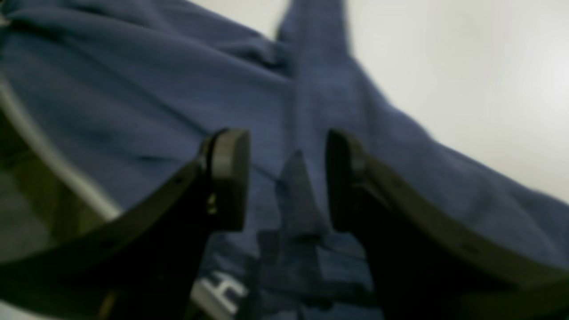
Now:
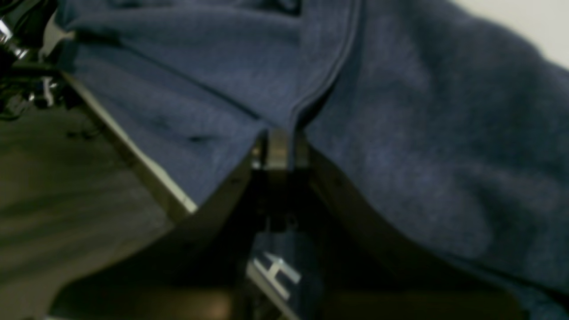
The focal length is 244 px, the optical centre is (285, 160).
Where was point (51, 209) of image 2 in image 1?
out of view
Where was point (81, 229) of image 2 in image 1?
out of view
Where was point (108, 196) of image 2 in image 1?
out of view
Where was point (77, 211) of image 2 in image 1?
out of view
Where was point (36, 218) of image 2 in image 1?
out of view
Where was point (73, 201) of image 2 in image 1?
out of view
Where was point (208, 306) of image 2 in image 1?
on the gripper
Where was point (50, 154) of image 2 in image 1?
out of view
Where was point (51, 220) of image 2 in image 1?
out of view
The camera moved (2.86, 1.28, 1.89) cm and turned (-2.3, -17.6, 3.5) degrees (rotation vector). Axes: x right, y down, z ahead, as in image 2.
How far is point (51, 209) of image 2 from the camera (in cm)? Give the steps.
In image 1: out of view, so can't triangulate
Depth by eye ≈ 171.0 cm
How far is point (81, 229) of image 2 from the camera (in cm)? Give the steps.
In image 1: out of view, so can't triangulate
Depth by eye ≈ 163.7 cm
